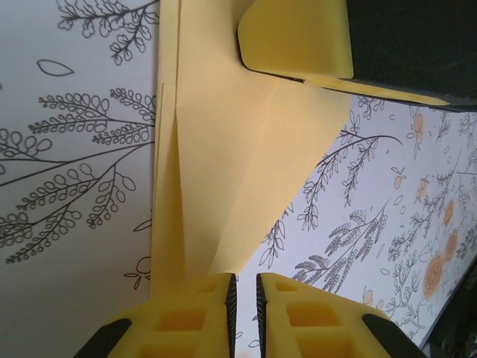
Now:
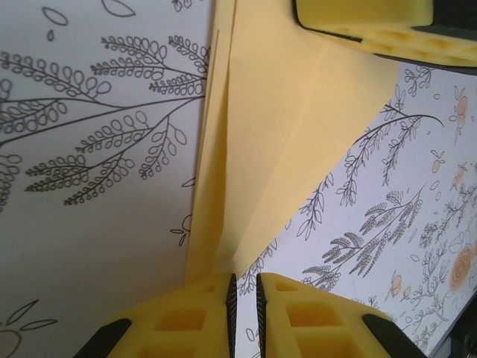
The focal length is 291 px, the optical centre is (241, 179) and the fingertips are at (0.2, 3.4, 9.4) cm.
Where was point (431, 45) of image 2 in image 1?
[365, 88]
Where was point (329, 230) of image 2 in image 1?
[292, 255]
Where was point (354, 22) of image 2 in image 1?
[290, 68]
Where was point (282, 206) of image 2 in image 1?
[250, 232]
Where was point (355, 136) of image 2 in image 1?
[314, 162]
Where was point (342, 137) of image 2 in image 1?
[301, 165]
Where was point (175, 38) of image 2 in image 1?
[117, 90]
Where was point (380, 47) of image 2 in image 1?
[324, 83]
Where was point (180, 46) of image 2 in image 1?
[123, 97]
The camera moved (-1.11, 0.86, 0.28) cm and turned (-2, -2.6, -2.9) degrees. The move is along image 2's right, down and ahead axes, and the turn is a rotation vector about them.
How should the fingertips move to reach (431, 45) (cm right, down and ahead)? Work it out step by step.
Match in image 1: (365, 88)
Lens distortion: small
Corrected for the turn = (365, 88) rotated by (2, 2.6, 2.9) degrees = (387, 82)
Disparity in x = 387 - 431 = -44 px
Pixels from centre = 387 - 241 = 146 px
Depth = (focal length * move right - pixels from centre * move ahead) / disparity = (291 * (-1.11) - 146 * 0.28) / (-44) = (-323.01 - 40.88) / (-44) = -363.89 / (-44) = 8.3 cm
Right of the camera = (x - centre x) * depth / focal length = (431 - 241) * 8.3 / 291 = 5.4 cm
Down from the camera = (y - centre y) * depth / focal length = (45 - 179) * 8.3 / 291 = -3.8 cm
From the fingertips = (right, down, depth) - fingertips = (5.4, -3.8, 8.3) - (0.2, 3.4, 9.4) = (5.2, -7.2, -1.1) cm
Between the fingers? no
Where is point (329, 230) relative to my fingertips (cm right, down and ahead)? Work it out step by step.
Match in image 1: (292, 255)
Lens distortion: small
Corrected for the turn = (292, 255) rotated by (2, 2.6, 2.9) degrees = (302, 248)
Disparity in x = 302 - 329 = -27 px
Pixels from centre = 302 - 241 = 61 px
Depth = (focal length * move right - pixels from centre * move ahead) / disparity = (291 * (-1.11) - 61 * 0.28) / (-27) = (-323.01 - 17.08) / (-27) = -340.09 / (-27) = 12.6 cm
Right of the camera = (x - centre x) * depth / focal length = (329 - 241) * 12.6 / 291 = 3.8 cm
Down from the camera = (y - centre y) * depth / focal length = (230 - 179) * 12.6 / 291 = 2.2 cm
From the fingertips = (right, down, depth) - fingertips = (3.8, 2.2, 12.6) - (0.2, 3.4, 9.4) = (3.6, -1.2, 3.2) cm
Between the fingers? no
